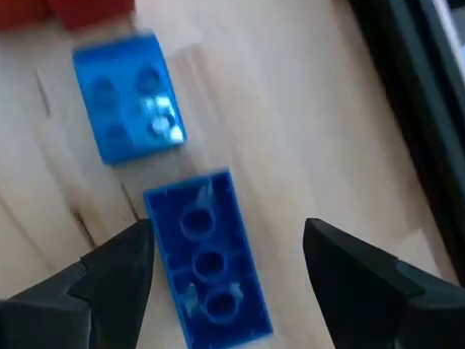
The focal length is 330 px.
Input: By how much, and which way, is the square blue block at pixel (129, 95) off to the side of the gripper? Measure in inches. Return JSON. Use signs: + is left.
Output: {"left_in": 1.3}
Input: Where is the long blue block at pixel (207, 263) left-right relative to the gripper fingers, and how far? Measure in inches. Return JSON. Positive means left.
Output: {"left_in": 0.3}
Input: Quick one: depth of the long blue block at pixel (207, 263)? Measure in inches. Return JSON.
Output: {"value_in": 4.5}
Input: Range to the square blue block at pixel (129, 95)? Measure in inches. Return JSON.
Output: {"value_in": 4.5}
